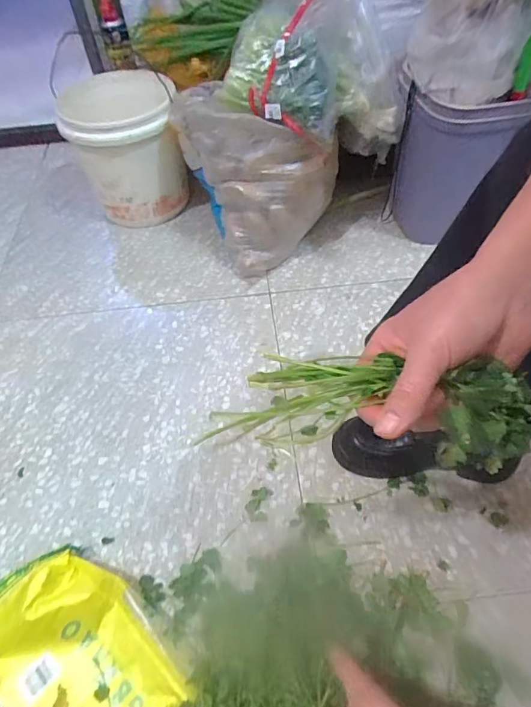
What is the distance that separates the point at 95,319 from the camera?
957 millimetres

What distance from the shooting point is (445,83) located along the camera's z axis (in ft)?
2.598

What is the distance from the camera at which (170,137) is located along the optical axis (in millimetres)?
999

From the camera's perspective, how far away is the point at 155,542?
0.659 m

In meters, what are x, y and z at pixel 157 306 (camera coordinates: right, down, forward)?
(-0.232, -0.100, 0.966)

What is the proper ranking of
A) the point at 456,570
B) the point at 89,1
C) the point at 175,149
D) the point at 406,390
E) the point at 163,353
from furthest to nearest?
the point at 89,1
the point at 175,149
the point at 163,353
the point at 456,570
the point at 406,390

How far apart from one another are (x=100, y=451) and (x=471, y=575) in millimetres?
595

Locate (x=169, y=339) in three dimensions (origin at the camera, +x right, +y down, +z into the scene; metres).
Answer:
(-0.194, -0.027, 0.902)

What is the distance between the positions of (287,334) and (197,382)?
20.4 centimetres

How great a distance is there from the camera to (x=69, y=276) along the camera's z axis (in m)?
1.043

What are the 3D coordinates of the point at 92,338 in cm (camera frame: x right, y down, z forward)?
(-35.5, -3.0, 92.3)

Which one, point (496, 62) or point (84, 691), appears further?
point (496, 62)

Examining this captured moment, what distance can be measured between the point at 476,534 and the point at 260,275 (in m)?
0.649

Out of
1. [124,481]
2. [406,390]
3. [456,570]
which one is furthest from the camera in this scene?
[124,481]

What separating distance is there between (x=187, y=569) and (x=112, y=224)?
883 millimetres

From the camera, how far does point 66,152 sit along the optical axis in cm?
147.5

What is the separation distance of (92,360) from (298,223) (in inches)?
20.53

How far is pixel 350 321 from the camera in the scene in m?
0.911

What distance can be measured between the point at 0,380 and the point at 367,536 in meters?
0.725

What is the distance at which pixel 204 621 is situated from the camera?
575 mm

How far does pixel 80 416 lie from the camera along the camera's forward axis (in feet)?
2.628

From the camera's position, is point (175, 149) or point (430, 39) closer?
point (430, 39)

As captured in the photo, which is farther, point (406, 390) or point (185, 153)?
point (185, 153)
